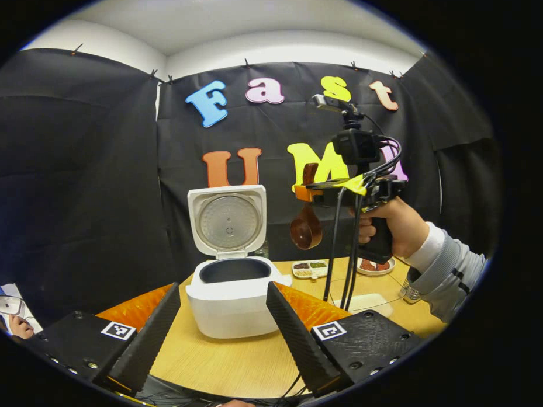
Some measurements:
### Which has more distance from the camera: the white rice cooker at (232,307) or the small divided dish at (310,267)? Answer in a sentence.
It would be the small divided dish.

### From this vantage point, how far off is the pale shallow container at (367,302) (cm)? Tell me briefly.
Maybe 43.5 cm.

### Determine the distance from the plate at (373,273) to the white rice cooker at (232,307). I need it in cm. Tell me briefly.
About 57.9 cm.

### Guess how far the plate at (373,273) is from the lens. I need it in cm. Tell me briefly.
About 60.8 cm.

